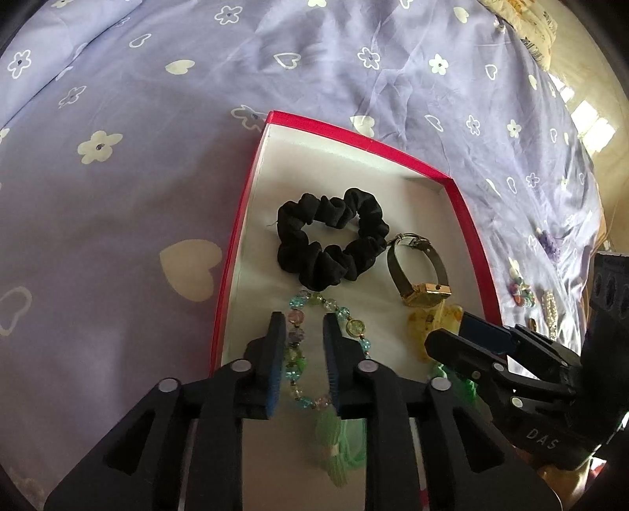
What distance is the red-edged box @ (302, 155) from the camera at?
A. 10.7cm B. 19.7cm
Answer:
B
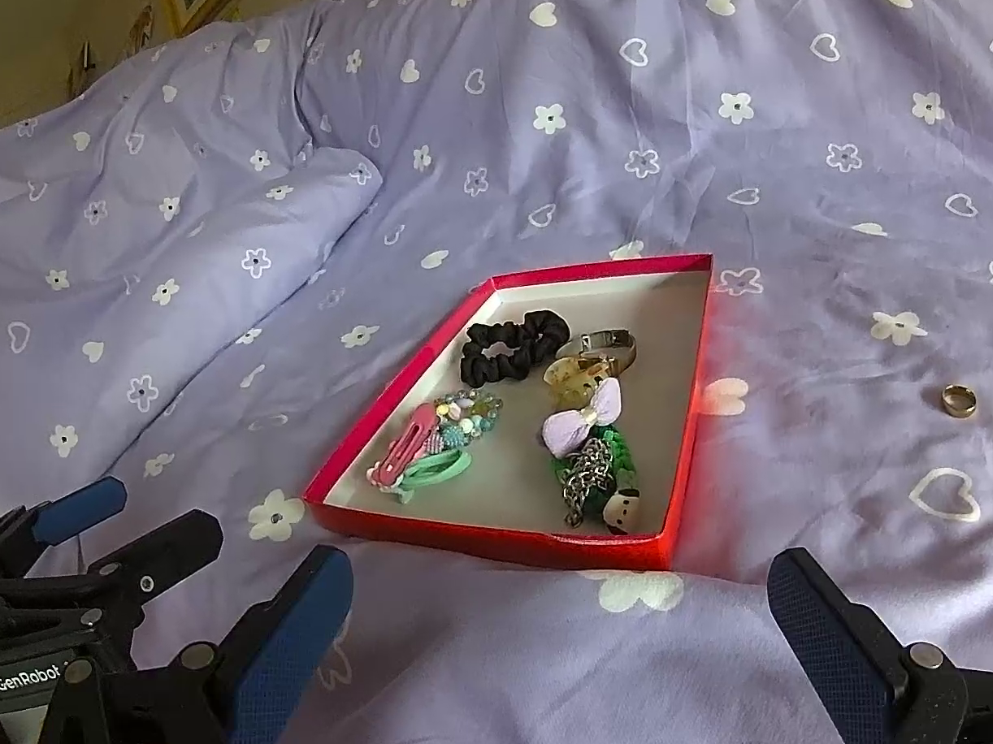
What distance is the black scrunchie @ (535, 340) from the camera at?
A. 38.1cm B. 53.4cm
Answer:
A
